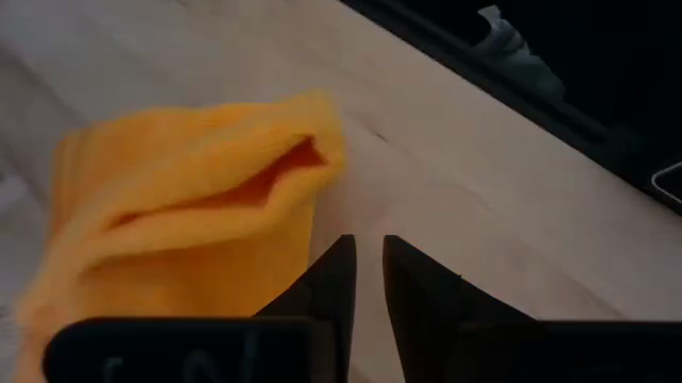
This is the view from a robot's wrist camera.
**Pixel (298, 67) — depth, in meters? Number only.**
0.200

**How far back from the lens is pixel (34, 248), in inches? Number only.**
6.9

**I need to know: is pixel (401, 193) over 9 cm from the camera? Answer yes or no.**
yes

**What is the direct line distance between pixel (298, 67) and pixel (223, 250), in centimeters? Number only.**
11.3

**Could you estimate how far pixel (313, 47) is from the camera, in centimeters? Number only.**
20.4

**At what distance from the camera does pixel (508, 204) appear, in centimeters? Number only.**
17.0

